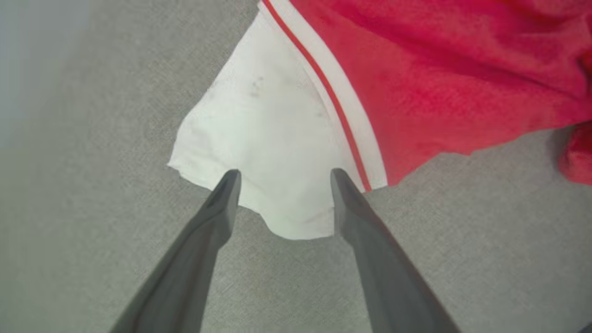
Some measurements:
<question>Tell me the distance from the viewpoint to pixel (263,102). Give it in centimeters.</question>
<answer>15.3</answer>
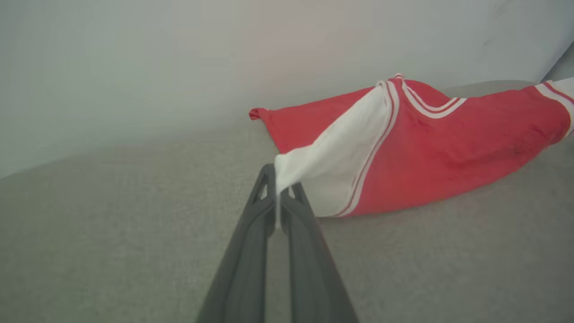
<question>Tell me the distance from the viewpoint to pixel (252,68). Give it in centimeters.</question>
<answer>45.7</answer>
